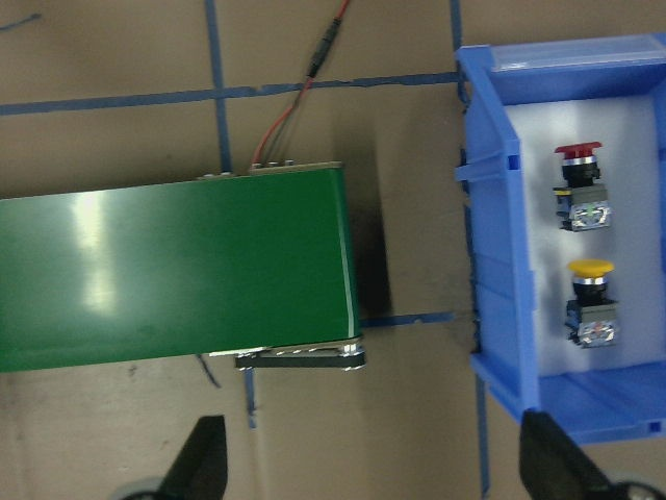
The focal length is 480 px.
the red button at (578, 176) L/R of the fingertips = Right.
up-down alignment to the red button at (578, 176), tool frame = 9.3 centimeters up.
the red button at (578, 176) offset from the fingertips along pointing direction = 28.5 centimeters.
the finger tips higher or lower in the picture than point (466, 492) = Higher.
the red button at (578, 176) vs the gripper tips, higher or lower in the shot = Higher.
